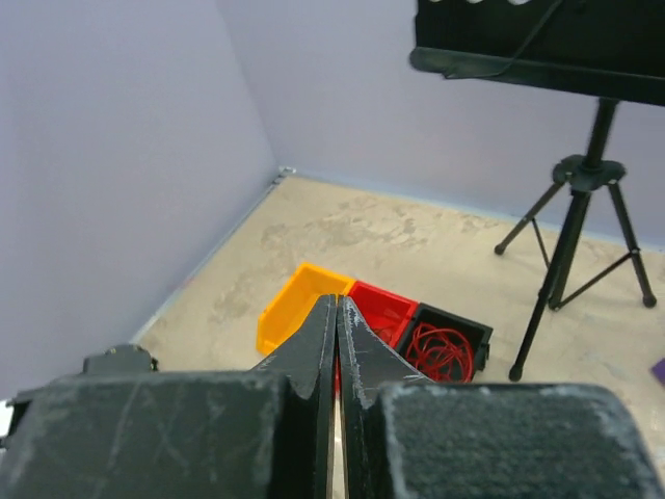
What's the distance from my viewpoint to point (460, 168)?
Options: 34 inches | 65 inches
34 inches
What's the distance from my viewpoint to point (300, 124)?
Options: 24 inches | 15 inches | 40 inches
40 inches
What's the distance from my viewpoint to point (71, 131)?
Options: 13 inches | 27 inches | 122 inches | 58 inches
27 inches
What's the distance from my viewpoint to point (435, 245)?
Options: 11 inches | 6 inches | 19 inches | 33 inches
33 inches
